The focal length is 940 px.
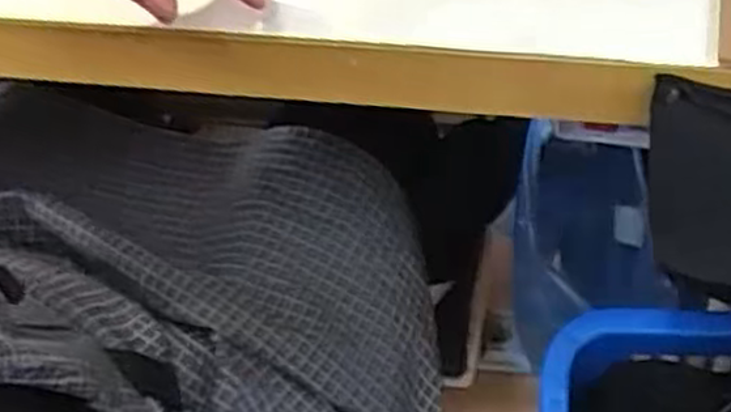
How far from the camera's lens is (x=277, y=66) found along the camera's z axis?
1.590 feet

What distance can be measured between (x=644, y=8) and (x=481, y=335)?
742 mm

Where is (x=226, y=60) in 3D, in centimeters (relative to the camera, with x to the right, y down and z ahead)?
(-6.8, -7.4, 49.0)

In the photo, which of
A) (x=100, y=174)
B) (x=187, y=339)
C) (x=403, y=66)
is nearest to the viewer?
(x=403, y=66)

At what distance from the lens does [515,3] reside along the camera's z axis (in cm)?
47.6

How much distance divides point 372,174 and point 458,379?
548 millimetres

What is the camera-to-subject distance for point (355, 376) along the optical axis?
1.832 feet

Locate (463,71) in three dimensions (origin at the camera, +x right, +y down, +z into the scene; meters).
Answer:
(0.048, -0.065, 0.452)

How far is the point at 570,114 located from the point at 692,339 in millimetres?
175

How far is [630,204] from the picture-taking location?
646 mm

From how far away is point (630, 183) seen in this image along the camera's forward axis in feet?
2.073

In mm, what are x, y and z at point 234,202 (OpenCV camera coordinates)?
(-82, -3, 632)

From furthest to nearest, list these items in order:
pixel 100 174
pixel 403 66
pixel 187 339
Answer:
pixel 100 174 > pixel 187 339 > pixel 403 66

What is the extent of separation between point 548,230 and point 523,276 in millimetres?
43

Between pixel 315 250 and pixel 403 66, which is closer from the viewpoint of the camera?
pixel 403 66

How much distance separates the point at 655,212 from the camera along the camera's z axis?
17.44 inches

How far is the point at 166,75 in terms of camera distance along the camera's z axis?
510 millimetres

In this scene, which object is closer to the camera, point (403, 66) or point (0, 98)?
point (403, 66)

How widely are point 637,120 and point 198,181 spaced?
0.333 meters

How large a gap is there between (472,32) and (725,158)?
154 millimetres

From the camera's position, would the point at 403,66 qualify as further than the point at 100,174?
No

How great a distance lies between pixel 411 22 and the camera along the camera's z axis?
1.683 feet

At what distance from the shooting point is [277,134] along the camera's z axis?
0.649m
